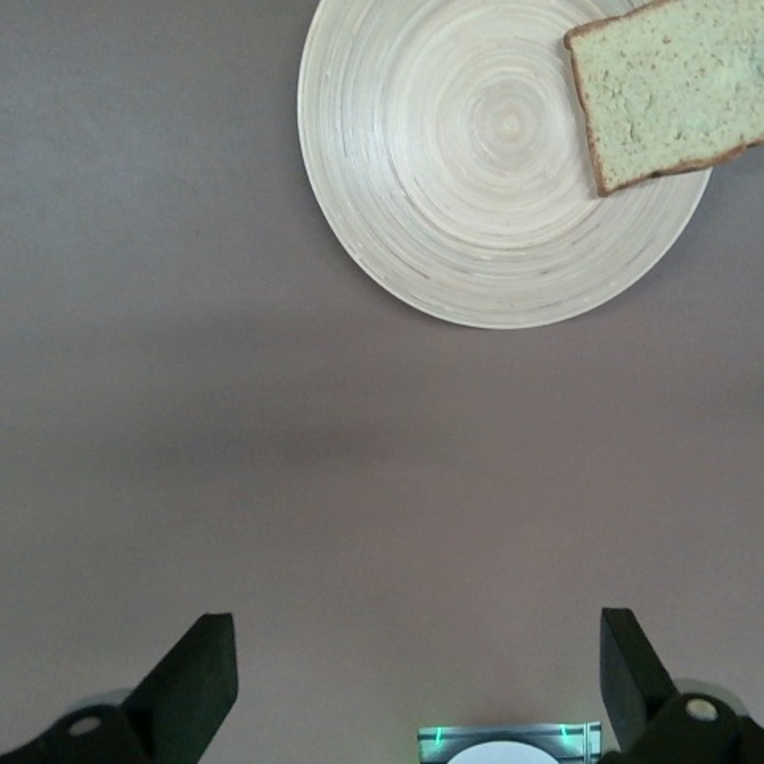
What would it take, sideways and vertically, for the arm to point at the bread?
right by 16.5 cm, up by 24.8 cm
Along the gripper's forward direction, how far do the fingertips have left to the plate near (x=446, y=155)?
roughly 32.7 cm
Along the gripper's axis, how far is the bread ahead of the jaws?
roughly 27.9 cm
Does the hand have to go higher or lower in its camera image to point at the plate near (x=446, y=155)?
up
